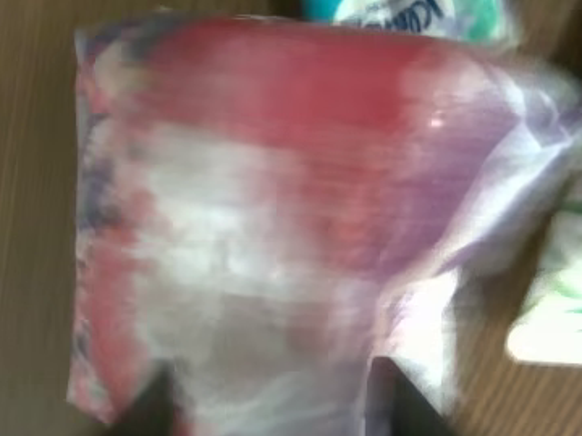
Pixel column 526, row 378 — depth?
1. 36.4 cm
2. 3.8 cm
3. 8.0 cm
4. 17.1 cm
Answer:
4
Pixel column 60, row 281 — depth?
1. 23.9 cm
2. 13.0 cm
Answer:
1
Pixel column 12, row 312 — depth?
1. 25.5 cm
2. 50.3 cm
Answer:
1
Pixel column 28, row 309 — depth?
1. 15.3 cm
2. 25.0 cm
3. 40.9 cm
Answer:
2
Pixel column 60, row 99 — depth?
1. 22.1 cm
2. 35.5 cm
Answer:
1
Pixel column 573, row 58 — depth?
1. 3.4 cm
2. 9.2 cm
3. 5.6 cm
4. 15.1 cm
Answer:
4
